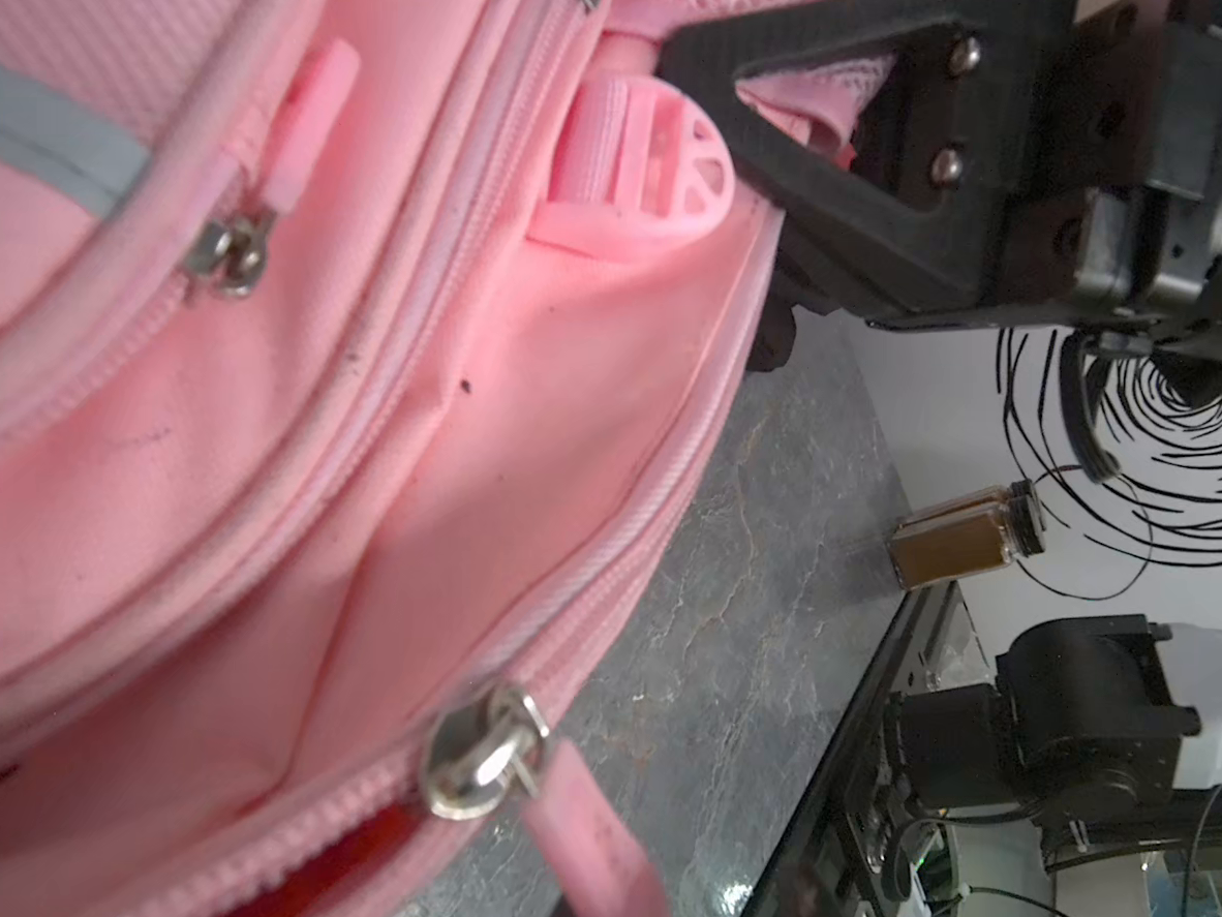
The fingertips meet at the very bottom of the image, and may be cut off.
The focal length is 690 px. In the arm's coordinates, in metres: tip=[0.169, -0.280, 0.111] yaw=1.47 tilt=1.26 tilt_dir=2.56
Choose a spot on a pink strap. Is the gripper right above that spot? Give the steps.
Pink strap: at (605, 870)
Going straight down, the gripper lands at: (284, 907)
Error right in the image: about -0.026 m (measured in the arm's xy plane; from this camera angle, the point appears right of the landing spot)
Error up in the image: about 0.000 m
Image right, in the arm's axes = (cos(yaw), sin(yaw)) = (cos(1.47), sin(1.47)) = (0.101, 0.995)
Image up, in the arm's axes = (-sin(yaw), cos(yaw)) = (-0.995, 0.101)
Move = error right * image right + error up * image up = -0.026 * (0.101, 0.995) + 0.000 * (-0.995, 0.101) = (-0.003, -0.026) m
Goal = tip + move = (0.169, -0.280) + (-0.003, -0.026) = (0.166, -0.306) m
Length of the move = sqrt((-0.003)^2 + (-0.026)^2) = 0.026 m
Lined up (within 0.02 m)? 0.026 >= 0.02, so no
